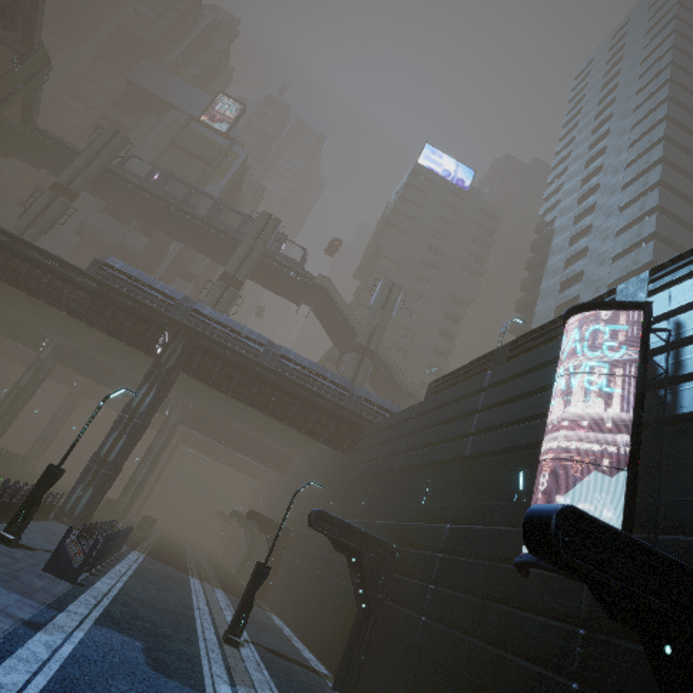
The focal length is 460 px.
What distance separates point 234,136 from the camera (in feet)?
220

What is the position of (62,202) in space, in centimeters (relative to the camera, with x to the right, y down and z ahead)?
(-2478, -1253, 3812)

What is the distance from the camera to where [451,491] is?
657 inches

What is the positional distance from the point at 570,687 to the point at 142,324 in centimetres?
2553

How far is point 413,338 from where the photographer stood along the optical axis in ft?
208

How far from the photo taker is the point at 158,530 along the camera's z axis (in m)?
54.0

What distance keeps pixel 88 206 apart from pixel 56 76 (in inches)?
1415

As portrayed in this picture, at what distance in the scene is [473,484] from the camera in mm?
15667

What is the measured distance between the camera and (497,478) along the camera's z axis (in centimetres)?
1459

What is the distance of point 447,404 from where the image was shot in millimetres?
20250

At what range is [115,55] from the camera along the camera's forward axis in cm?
7439

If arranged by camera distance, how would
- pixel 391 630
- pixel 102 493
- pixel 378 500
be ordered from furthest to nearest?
pixel 102 493 > pixel 378 500 > pixel 391 630

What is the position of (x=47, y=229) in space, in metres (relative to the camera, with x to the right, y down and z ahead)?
(-25.43, -9.94, 37.27)

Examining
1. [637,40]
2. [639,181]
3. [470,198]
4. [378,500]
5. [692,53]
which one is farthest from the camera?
[470,198]

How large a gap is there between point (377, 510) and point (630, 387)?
13.8 metres

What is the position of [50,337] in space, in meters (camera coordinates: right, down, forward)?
(-30.14, -0.99, 44.99)

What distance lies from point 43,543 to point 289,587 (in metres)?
16.3

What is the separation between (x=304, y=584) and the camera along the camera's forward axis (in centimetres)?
2644

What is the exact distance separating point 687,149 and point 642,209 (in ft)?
29.7

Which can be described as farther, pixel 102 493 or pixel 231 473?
pixel 231 473

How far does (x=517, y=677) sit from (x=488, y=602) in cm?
203

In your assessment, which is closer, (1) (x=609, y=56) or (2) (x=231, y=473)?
(1) (x=609, y=56)

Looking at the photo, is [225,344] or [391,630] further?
[225,344]
